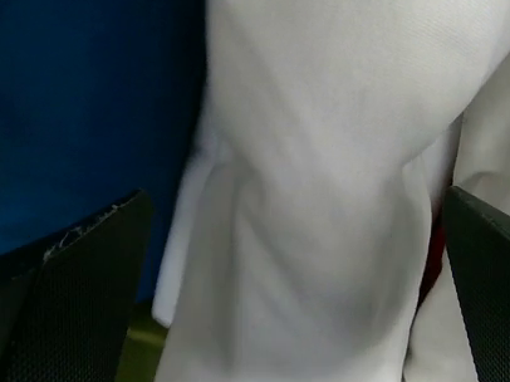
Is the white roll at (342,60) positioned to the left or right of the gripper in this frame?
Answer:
Right
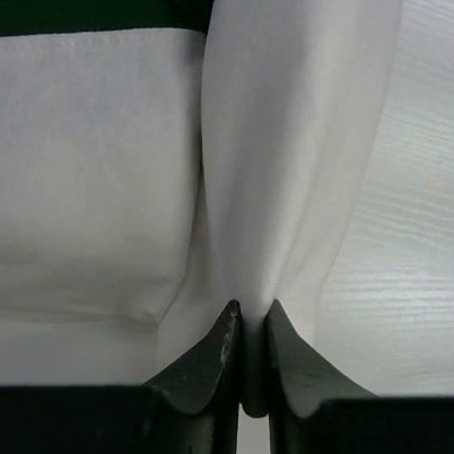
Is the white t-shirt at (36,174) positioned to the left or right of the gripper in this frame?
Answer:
Left
